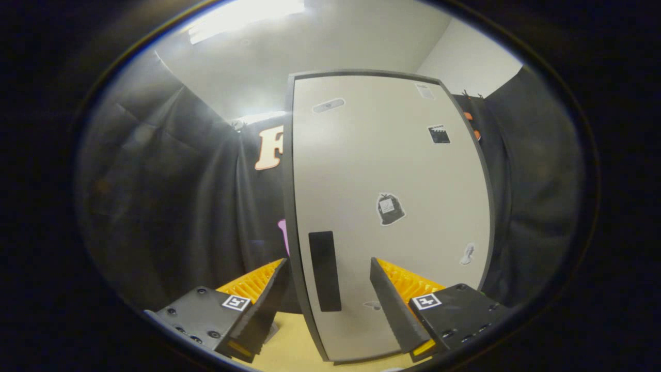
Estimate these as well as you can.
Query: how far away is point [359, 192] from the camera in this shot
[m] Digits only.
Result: 0.218
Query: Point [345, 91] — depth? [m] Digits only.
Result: 0.253
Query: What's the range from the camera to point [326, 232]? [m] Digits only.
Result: 0.209
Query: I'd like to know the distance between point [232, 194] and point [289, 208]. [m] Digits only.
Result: 0.874
